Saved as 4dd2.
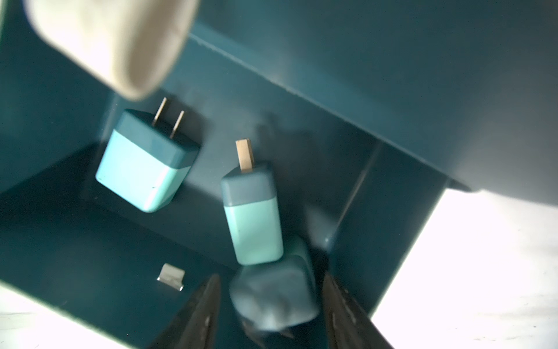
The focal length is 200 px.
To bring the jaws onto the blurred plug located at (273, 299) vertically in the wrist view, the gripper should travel 1.6 cm down.
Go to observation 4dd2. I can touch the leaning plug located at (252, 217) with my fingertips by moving 1.2 cm to the left, 2.0 cm up and 2.4 cm forward.
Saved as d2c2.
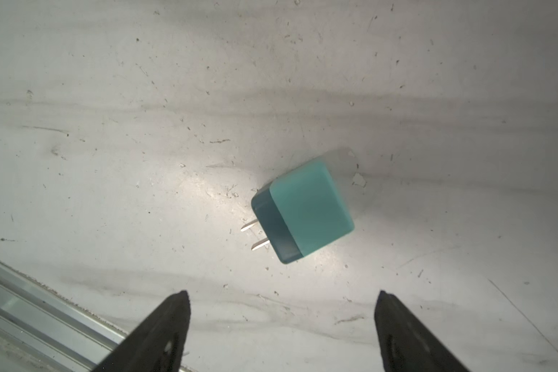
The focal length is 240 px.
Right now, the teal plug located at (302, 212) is 4.5 cm from the gripper tips.
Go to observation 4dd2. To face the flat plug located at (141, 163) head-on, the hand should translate 8.6 cm to the left and 3.7 cm up.
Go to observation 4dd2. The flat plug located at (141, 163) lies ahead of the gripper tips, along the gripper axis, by 5.4 cm.
